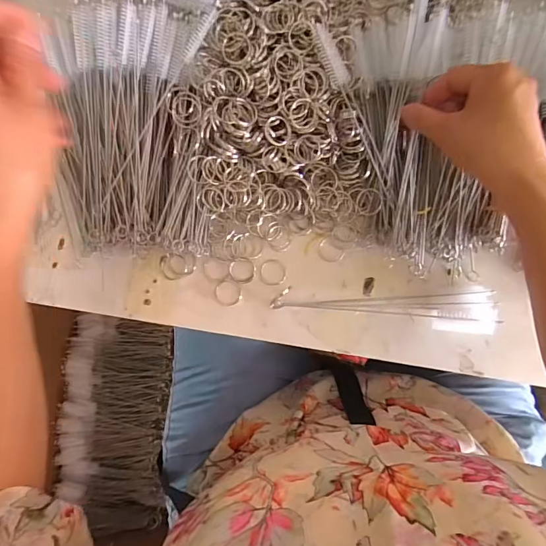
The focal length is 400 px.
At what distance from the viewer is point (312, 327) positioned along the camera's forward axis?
38.1 centimetres

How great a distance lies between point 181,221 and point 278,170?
0.328 feet

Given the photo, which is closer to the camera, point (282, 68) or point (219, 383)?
point (282, 68)

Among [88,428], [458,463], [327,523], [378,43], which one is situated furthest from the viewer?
[88,428]

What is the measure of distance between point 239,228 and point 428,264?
18.3 cm

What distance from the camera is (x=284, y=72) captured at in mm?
355

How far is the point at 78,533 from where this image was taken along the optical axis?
279 mm

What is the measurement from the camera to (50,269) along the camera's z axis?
0.37 m

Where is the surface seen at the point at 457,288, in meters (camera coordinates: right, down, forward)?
(0.177, 0.015, 0.384)

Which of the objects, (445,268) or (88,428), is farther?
(88,428)

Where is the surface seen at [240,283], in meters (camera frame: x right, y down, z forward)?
(-0.031, 0.010, 0.379)

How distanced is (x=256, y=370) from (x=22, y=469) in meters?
0.23

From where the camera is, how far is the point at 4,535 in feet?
0.79

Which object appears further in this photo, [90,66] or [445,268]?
[445,268]

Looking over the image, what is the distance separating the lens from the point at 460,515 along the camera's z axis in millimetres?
210

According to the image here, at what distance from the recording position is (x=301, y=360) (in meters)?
0.46

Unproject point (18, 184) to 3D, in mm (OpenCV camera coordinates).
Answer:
(-139, -49, 220)

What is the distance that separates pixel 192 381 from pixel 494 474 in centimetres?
29.7

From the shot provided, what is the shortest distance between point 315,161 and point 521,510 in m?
0.29

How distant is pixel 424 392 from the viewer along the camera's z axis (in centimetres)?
42.0

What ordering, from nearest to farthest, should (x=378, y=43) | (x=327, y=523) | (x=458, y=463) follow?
1. (x=327, y=523)
2. (x=458, y=463)
3. (x=378, y=43)

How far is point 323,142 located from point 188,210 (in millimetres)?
137

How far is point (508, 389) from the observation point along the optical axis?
439mm
